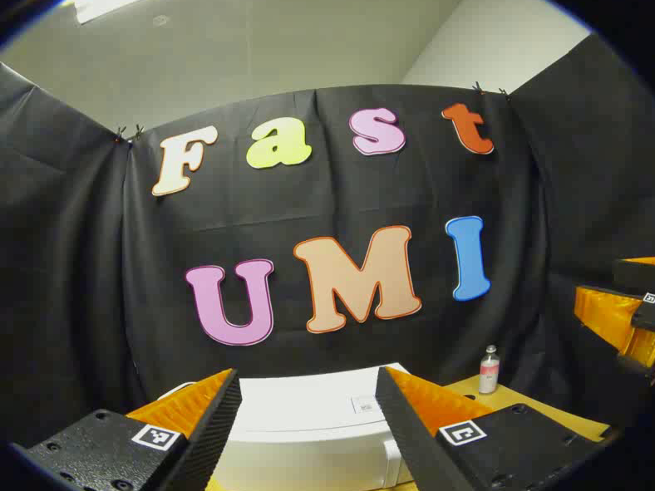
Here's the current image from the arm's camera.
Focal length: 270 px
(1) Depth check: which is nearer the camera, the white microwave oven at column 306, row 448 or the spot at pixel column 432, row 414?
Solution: spot at pixel column 432, row 414
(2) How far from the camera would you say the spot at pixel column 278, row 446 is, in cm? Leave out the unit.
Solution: 27.3
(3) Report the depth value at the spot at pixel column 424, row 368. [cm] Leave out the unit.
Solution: 73.5
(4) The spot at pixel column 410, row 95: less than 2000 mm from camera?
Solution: yes
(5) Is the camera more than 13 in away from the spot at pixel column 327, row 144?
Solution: yes
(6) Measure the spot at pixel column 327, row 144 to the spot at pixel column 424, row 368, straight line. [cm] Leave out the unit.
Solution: 89.9
